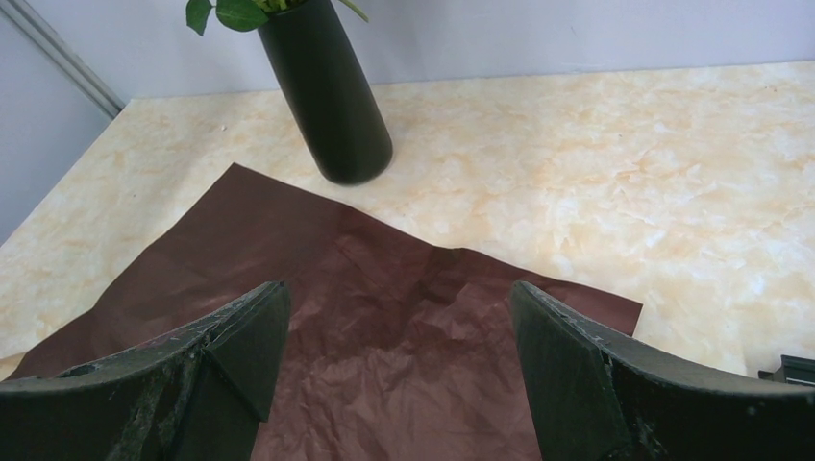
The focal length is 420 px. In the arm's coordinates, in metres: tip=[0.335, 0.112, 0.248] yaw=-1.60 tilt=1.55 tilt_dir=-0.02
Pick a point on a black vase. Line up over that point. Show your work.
Black vase: pixel (309, 52)
Going straight down, the gripper lands at: (472, 438)
Gap right in the picture ≈ -0.104 m
Gap up in the picture ≈ 0.308 m
Picture right, in the arm's axes = (cos(yaw), sin(yaw)) = (cos(-1.60), sin(-1.60)) = (-0.029, -1.000)
Picture up, in the arm's axes = (-sin(yaw), cos(yaw)) = (1.000, -0.029)
Move = gap right · picture right + gap up · picture up = -0.104 · (-0.029, -1.000) + 0.308 · (1.000, -0.029) = (0.311, 0.095) m
New position = tip + move = (0.335, 0.112) + (0.311, 0.095) = (0.646, 0.207) m
Length of the move = √(0.311² + 0.095²) = 0.325 m
Already lined up (within 0.02 m)? 0.325 ≥ 0.02, so no
